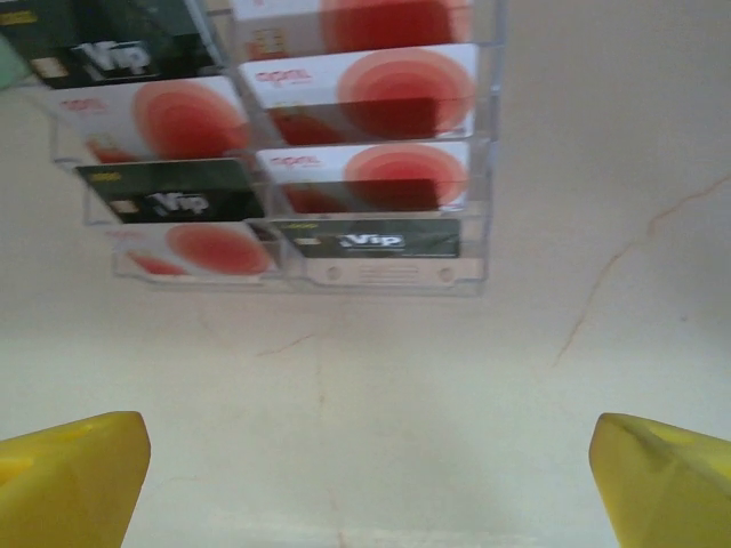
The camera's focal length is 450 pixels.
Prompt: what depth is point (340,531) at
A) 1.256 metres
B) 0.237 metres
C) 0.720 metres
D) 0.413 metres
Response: B

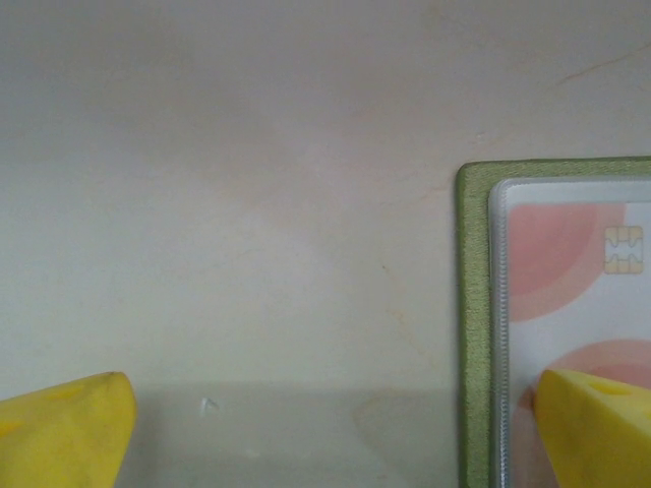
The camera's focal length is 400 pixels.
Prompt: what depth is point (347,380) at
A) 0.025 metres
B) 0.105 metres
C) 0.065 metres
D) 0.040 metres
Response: B

